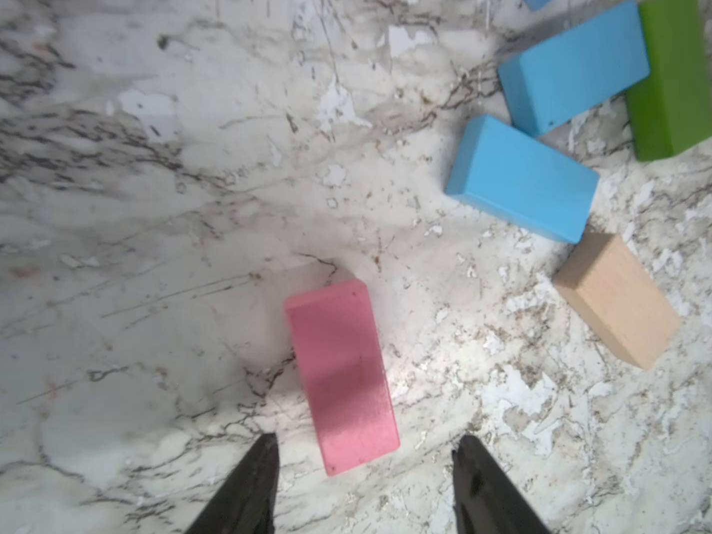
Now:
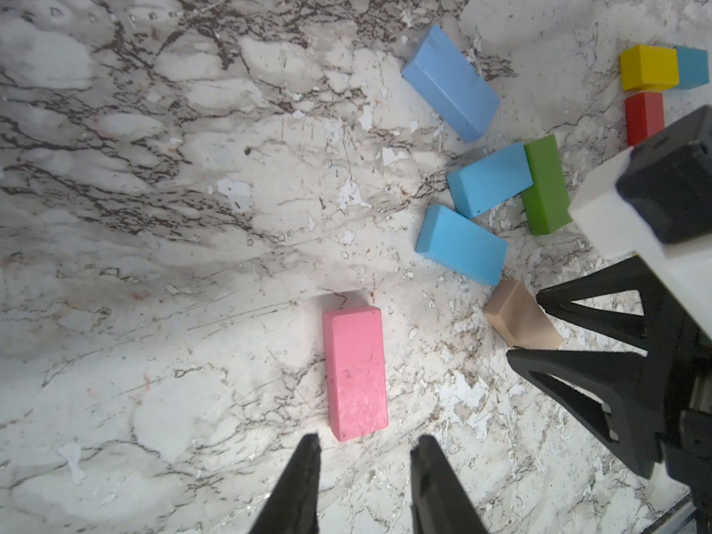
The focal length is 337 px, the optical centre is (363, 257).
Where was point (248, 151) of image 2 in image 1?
[164, 43]
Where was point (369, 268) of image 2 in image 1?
[372, 221]
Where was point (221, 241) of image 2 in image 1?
[136, 188]
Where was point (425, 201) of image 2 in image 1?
[462, 113]
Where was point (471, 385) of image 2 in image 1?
[531, 385]
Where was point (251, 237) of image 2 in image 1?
[182, 180]
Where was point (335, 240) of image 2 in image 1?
[316, 181]
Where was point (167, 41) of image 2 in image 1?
out of view
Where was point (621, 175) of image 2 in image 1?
moved
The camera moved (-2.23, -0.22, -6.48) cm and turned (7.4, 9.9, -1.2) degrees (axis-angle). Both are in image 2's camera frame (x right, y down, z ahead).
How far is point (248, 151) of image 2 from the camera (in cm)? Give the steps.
Same point in image 1: (164, 43)
Lens distortion: small, but non-square pixels can throw off triangulation
Depth ~ 16.5 cm
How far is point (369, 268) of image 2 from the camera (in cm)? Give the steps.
Same point in image 1: (372, 221)
Lens distortion: small
Corrected for the turn = (372, 221) rotated by (-7.4, -9.9, 1.2) degrees = (314, 264)
Disparity in x = 314 - 369 = -55 px
Pixels from centre = 314 - 363 = -49 px
Depth = (focal length * move right - pixels from centre * move ahead) / disparity = (337 * (-2.23) - (-49) * (-6.48)) / (-55) = (-751.51 - 317.52) / (-55) = -1069.03 / (-55) = 19.4 cm
